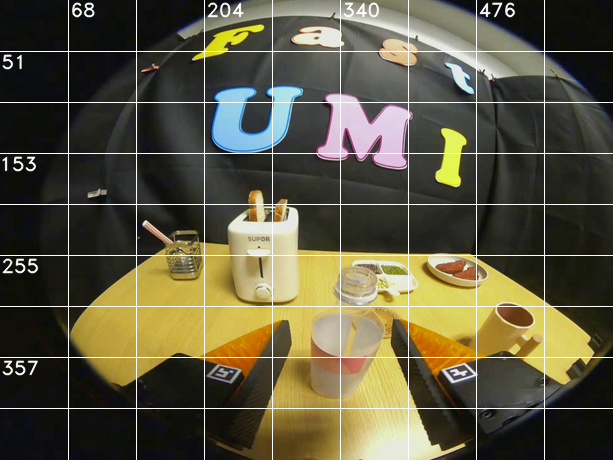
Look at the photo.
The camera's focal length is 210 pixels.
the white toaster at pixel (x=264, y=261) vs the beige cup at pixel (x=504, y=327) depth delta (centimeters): 18
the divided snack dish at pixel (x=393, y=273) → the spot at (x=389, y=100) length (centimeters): 76
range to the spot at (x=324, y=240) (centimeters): 75
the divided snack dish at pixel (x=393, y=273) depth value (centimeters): 49
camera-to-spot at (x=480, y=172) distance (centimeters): 77
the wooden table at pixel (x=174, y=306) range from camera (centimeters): 30
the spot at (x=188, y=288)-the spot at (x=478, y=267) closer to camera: spot at (x=188, y=288)
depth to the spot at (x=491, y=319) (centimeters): 18
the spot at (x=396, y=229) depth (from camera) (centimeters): 78
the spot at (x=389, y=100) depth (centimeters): 64
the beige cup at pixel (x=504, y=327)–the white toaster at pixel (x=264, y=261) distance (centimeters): 38
